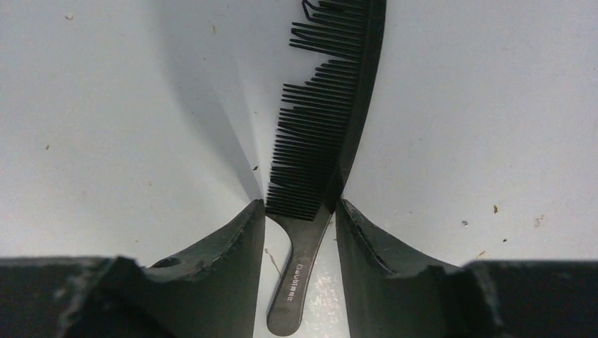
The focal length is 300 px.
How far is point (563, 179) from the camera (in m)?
0.142
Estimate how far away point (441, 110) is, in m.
0.127
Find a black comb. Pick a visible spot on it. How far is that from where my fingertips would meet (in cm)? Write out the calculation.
Where the fingertips would meet: at (300, 205), depth ≈ 14.9 cm
Black comb: at (322, 115), depth ≈ 12.8 cm
Ahead = object depth − fingertip depth = 12.8 − 14.9 = -2.1 cm
Right of the fingertips ≈ 0.9 cm
Down from the fingertips ≈ -4.0 cm
Total distance = √(ahead² + right² + down²) = √((-2.1)² + 0.9² + (-4.0)²) = 4.6 cm
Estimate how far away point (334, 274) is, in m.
0.171
